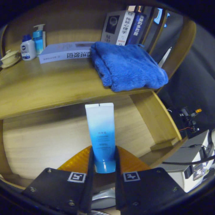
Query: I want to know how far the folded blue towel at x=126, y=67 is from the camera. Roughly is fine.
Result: 166 mm
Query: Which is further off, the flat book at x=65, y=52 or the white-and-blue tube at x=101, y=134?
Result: the flat book
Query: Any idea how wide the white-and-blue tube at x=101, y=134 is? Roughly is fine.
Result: 33 mm
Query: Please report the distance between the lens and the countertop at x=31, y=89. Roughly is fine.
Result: 165 mm
